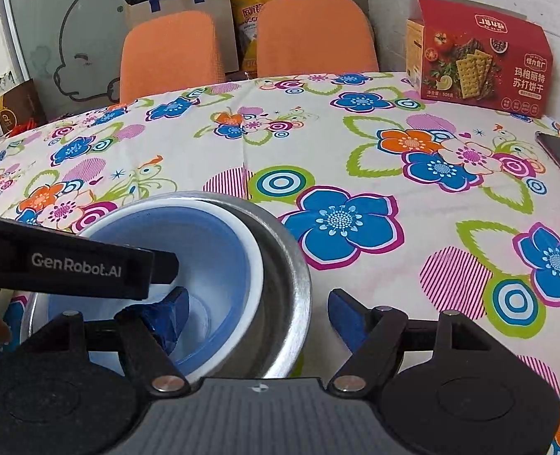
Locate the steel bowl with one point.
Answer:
column 282, row 300
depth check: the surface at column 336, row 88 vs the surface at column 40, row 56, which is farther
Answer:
the surface at column 40, row 56
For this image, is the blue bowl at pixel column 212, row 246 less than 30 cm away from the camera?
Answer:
yes
